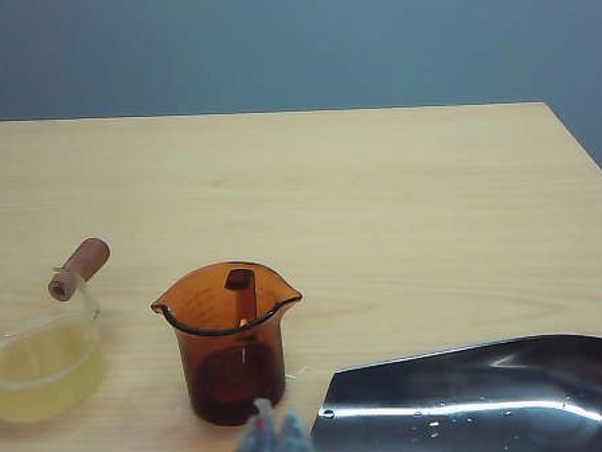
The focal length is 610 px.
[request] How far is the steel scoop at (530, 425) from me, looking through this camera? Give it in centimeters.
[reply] It's about 28.4cm away.
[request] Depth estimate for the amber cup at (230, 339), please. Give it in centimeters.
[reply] I'd say 28.3cm.
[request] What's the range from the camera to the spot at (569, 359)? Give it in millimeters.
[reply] Estimated at 287mm.
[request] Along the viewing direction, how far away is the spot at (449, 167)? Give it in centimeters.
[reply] That's 55.5cm.
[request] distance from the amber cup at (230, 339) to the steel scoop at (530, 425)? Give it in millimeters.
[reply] ~143mm
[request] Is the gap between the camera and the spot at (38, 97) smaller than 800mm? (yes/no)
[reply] no
